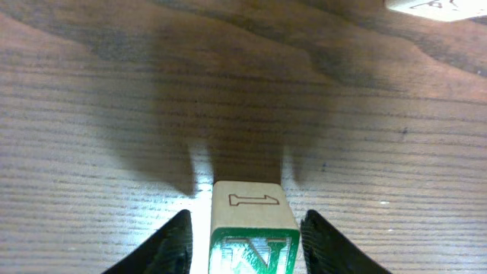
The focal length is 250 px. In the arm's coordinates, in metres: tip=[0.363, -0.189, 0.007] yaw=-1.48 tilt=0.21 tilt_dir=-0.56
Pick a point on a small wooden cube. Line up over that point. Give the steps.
Small wooden cube: at (254, 242)
Spot straight below the gripper: (242, 224)
Offset right in the image ≈ 0.001 m
Offset up in the image ≈ 0.005 m (measured parallel to the ground, though from here the point appears below the landing spot)
Image right, in the arm's axes = (cos(yaw), sin(yaw)) = (cos(-1.48), sin(-1.48)) = (0.091, -0.996)
Image up, in the arm's axes = (-sin(yaw), cos(yaw)) = (0.996, 0.091)
Move = offset right × image right + offset up × image up = 0.001 × (0.091, -0.996) + 0.005 × (0.996, 0.091) = (0.005, -0.001) m
Target = tip + move = (0.363, -0.189) + (0.005, -0.001) = (0.368, -0.190) m
Distance to move = √(0.005² + (-0.001)²) = 0.005 m
Already lined up (within 0.02 m)? 0.005 < 0.02, so yes
